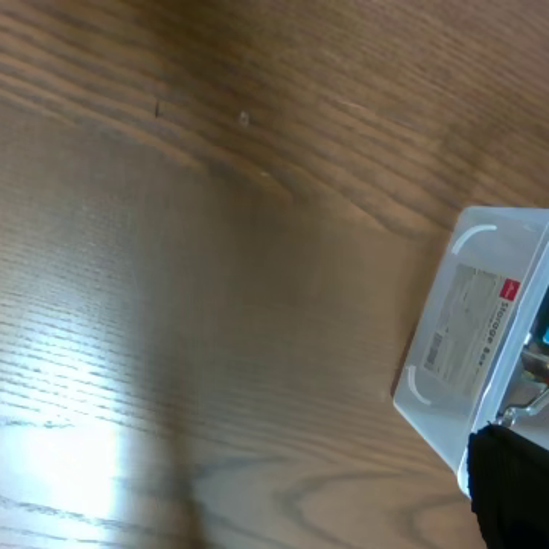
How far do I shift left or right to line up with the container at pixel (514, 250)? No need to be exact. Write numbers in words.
seventeen centimetres right
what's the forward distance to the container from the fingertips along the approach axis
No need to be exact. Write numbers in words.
twenty centimetres
